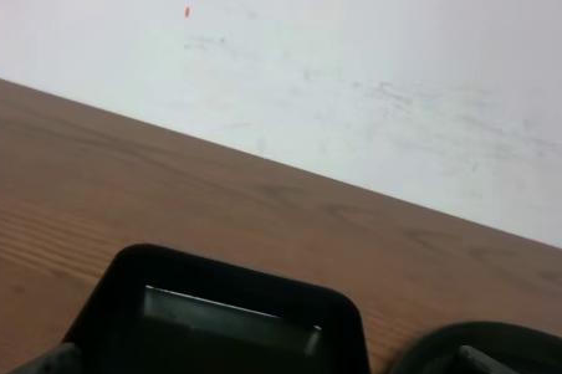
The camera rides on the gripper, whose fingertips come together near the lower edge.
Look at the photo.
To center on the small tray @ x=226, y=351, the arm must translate left.
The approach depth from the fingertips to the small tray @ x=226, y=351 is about 15.5 cm.
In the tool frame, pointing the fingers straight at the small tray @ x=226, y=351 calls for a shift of 2.9 cm to the left and 14.3 cm down.
